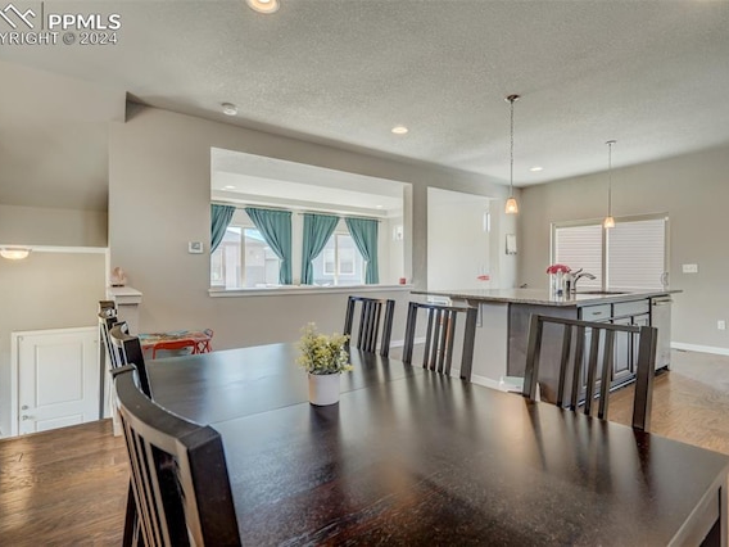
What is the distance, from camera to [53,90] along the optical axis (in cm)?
305

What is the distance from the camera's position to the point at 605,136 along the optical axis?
14.4 feet

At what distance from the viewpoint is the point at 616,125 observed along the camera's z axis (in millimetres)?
4020

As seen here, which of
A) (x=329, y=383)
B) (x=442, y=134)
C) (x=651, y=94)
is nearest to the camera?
(x=329, y=383)

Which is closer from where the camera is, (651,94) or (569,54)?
(569,54)

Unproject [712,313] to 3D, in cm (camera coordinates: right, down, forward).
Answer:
(464, 54, 503)

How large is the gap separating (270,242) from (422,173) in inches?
147

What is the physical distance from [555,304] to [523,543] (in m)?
2.55

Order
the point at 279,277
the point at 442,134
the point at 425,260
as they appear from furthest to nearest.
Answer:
the point at 279,277 > the point at 425,260 > the point at 442,134

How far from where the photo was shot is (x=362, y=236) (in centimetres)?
940

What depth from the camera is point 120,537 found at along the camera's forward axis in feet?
5.52

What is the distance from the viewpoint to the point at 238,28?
7.90 feet

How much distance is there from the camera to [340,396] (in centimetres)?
138

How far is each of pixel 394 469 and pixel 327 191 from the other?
21.6 ft

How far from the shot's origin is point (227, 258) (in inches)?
308

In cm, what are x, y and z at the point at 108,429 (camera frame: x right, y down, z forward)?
(-186, 113, 282)

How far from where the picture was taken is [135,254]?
140 inches

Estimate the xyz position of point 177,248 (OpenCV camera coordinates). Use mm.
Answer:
(-1818, -244, 3775)

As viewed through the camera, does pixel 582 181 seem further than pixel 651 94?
Yes

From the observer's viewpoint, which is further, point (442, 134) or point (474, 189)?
point (474, 189)

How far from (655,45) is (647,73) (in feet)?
1.46

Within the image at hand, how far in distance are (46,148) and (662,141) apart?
258 inches

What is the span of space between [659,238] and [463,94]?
14.0 feet
